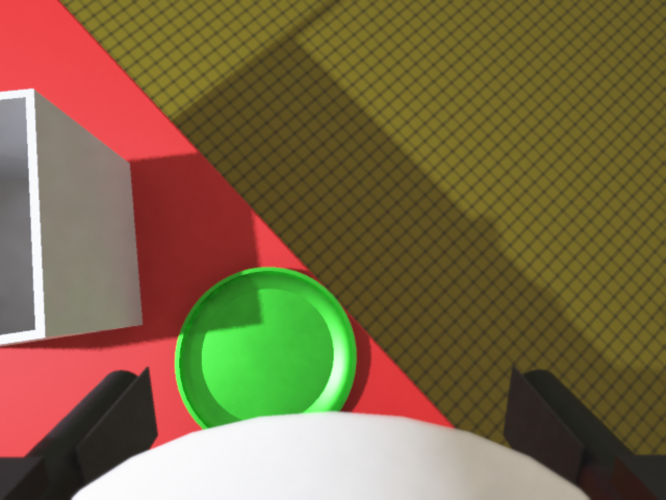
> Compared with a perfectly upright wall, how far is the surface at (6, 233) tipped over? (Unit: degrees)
90
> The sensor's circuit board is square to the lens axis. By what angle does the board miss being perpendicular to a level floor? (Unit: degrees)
81
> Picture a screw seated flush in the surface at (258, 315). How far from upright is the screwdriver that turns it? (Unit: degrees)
0
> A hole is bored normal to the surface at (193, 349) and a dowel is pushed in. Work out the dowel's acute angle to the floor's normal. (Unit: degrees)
29
